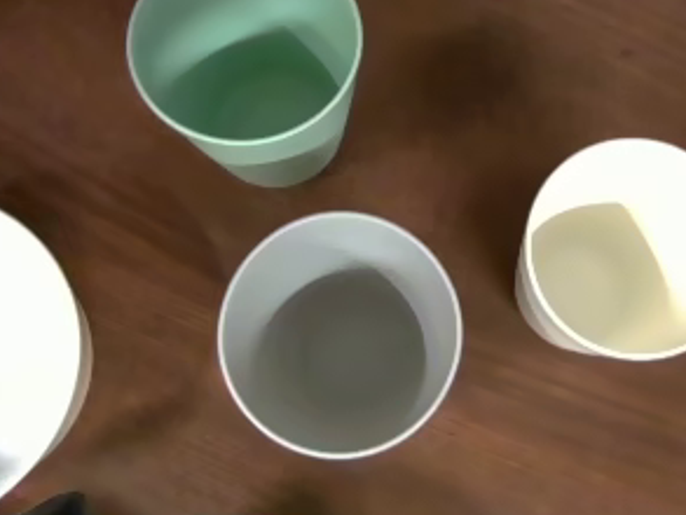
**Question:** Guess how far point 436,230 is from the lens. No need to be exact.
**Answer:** 0.34 m

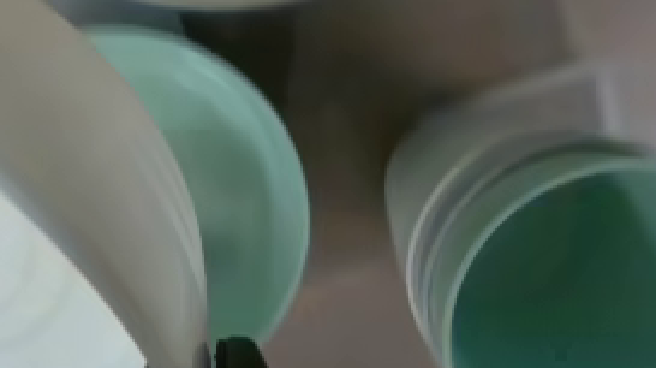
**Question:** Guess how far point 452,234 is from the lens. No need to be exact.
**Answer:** 0.19 m

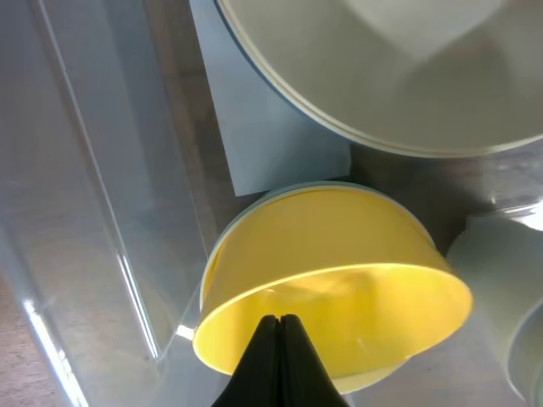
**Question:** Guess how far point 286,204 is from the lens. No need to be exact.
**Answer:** 0.15 m

